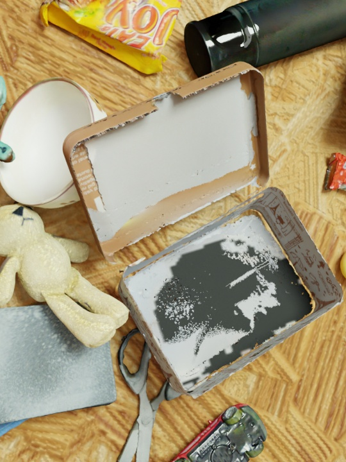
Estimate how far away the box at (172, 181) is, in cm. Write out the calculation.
Endpoints: (144, 100), (252, 362)
True size ≈ 25.5 cm
Size in the image = sqrt((252 - 144)^2 + (362 - 100)^2) = 283 px
Focal length ≈ 590 px
Distance from the camera = focal length * true size / size in the image = 590 * 25.5 / 283 = 53.2 cm
